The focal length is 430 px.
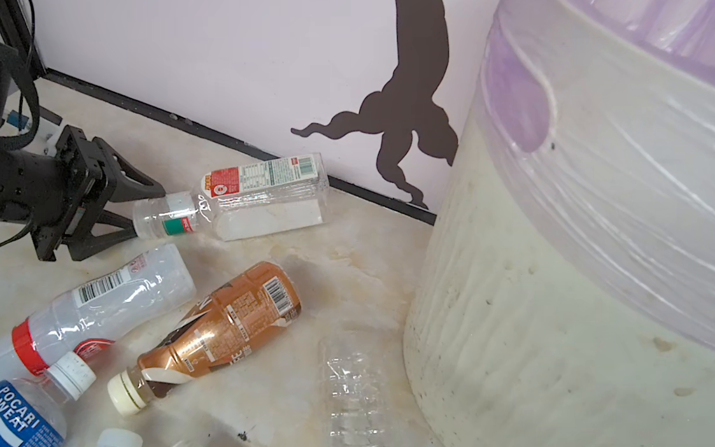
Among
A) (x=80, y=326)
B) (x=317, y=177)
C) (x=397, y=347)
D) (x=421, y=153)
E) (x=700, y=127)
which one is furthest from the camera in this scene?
(x=421, y=153)

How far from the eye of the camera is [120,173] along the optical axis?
1.153 feet

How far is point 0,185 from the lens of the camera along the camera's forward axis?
0.284 m

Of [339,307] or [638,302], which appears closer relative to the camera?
[638,302]

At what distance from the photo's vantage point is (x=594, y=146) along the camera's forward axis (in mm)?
165

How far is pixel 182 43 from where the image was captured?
0.537 metres

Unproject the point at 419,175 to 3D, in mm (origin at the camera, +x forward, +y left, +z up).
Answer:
(542, -71, 55)

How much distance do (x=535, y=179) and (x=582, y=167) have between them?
22mm

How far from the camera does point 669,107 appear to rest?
14.3cm

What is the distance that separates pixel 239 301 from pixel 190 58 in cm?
35.8

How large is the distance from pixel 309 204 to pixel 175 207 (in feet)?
0.459

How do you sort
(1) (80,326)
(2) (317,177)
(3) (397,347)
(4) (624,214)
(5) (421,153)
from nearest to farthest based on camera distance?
(4) (624,214) → (1) (80,326) → (3) (397,347) → (2) (317,177) → (5) (421,153)

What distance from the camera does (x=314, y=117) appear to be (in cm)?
54.3

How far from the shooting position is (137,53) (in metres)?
0.567

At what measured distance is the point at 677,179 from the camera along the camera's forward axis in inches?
5.87

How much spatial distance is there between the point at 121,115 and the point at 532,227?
567 mm

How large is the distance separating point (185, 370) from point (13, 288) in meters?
0.211

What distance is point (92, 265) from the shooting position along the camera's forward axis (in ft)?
1.326

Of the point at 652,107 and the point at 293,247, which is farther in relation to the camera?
the point at 293,247

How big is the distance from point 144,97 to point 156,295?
1.277 ft

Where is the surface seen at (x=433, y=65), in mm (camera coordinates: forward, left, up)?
(469, -75, 154)

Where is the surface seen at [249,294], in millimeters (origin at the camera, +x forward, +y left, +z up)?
(341, 91, -55)

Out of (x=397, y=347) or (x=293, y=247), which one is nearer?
(x=397, y=347)
